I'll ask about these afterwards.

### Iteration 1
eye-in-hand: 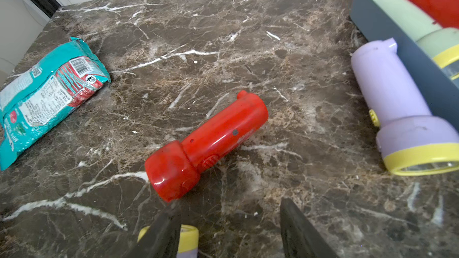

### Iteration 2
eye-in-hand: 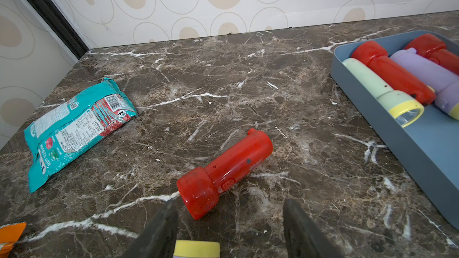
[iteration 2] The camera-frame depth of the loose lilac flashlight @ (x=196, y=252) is 14.4cm.
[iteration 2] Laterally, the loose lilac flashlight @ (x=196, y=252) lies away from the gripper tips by 2.9cm to the left.
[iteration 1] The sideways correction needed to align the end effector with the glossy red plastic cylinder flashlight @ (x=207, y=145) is 2.0cm to the left.
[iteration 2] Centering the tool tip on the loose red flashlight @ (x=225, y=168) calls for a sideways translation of 0.5cm to the left.
